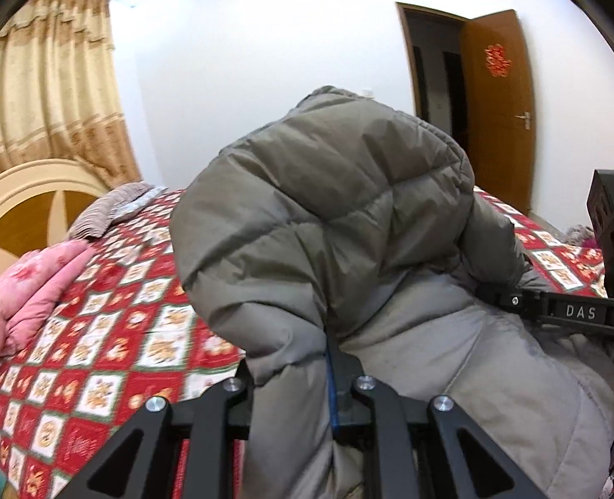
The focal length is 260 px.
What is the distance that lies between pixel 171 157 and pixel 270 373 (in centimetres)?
254.4

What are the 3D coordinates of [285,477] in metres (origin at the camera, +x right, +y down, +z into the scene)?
(-0.006, 0.070, 0.055)

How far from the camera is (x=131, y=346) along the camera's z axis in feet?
1.042

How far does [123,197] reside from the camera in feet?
3.668

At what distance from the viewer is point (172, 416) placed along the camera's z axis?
5.9cm

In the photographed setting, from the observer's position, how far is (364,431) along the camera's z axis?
2.50 inches

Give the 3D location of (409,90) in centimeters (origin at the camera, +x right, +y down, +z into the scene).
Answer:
(94.1, -147.6, 189.6)

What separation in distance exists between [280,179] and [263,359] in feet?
0.240

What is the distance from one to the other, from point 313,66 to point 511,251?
2.291 metres

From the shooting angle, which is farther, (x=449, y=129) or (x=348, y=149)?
(x=449, y=129)

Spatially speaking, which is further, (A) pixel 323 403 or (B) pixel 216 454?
(A) pixel 323 403

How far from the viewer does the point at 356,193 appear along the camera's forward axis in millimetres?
115

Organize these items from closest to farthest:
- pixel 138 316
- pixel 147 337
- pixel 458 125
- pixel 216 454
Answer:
pixel 216 454 < pixel 147 337 < pixel 138 316 < pixel 458 125

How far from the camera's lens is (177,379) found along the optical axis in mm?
268

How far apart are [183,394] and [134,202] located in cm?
121.4

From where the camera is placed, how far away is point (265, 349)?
0.269 feet

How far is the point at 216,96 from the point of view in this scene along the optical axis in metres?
1.870

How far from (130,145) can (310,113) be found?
6.753 ft

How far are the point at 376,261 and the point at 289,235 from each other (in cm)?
4.4

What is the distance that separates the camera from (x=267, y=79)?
1.832m

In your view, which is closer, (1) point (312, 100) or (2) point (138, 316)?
(1) point (312, 100)

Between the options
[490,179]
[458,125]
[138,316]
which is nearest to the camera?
[138,316]

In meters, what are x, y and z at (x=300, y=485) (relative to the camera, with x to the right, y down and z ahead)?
(-0.001, 0.074, 0.055)
